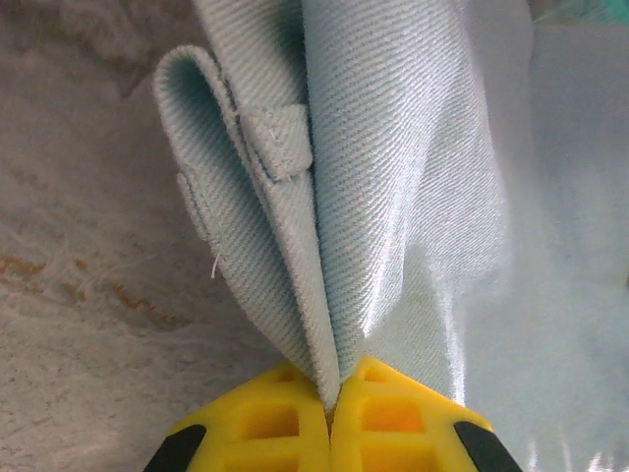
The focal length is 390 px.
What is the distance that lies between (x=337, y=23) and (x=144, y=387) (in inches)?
5.53

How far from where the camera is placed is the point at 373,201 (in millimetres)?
72

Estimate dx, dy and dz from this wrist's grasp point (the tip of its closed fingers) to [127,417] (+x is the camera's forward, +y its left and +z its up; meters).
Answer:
(0.048, 0.072, -0.032)

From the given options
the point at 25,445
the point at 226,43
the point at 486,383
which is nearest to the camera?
the point at 226,43

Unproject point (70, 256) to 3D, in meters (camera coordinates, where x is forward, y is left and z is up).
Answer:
(0.131, 0.085, -0.007)

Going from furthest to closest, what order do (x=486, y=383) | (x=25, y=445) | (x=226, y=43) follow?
(x=486, y=383), (x=25, y=445), (x=226, y=43)

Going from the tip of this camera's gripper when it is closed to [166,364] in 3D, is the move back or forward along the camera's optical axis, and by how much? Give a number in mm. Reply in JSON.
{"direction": "forward", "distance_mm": 56}

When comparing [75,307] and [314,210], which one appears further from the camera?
[75,307]

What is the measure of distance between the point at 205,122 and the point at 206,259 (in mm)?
99

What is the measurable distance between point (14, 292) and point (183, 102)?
103 millimetres

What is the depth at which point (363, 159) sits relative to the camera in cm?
7.0

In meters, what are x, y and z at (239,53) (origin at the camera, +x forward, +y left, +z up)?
(0.063, 0.013, 0.030)

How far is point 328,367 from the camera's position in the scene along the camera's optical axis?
0.073 m

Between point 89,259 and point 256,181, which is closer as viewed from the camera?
point 256,181

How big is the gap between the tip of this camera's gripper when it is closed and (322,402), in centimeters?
2.4

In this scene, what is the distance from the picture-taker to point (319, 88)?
0.069 metres

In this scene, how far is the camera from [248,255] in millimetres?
71

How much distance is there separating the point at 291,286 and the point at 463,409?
37mm

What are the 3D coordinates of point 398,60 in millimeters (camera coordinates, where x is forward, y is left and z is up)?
(69, -14, 32)

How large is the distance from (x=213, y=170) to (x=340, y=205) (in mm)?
24

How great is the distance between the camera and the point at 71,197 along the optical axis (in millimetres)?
131

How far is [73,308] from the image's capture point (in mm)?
132

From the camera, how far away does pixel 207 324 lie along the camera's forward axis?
15.8 cm

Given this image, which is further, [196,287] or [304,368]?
[196,287]

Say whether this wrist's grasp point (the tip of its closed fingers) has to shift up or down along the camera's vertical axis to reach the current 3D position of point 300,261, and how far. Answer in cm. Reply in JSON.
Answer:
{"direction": "up", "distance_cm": 3.1}

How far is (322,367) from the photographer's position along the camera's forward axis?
0.072m
